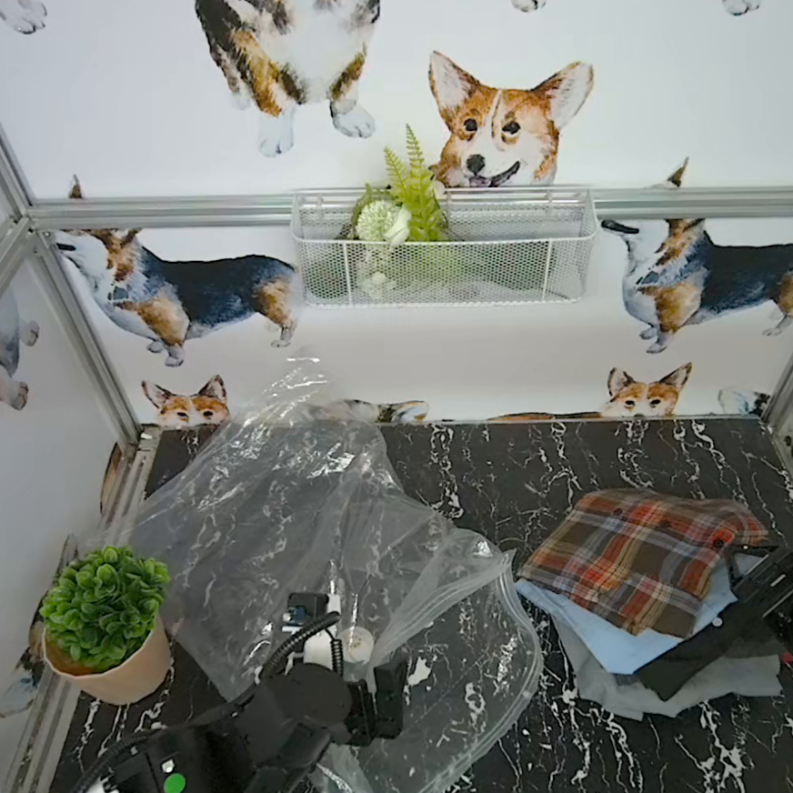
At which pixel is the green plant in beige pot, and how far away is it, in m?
(105, 635), 0.825 m
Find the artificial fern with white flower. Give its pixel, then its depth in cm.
(409, 208), 83.3 cm
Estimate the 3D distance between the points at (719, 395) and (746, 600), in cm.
70.5
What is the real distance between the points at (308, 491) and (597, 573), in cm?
51.3
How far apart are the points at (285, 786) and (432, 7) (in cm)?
84.0
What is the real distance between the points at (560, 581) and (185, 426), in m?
0.76
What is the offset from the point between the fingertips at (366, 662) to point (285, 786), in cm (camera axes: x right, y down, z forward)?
-4.8, 4.8, -18.9
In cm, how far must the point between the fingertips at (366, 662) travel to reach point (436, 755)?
22.5
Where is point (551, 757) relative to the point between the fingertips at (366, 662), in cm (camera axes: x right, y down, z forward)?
22.2, 15.6, 13.4
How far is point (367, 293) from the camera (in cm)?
92.0
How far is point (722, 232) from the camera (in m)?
1.01
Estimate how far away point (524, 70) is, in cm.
84.2
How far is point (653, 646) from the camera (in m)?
0.84
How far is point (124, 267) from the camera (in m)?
1.02
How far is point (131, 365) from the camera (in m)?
1.16
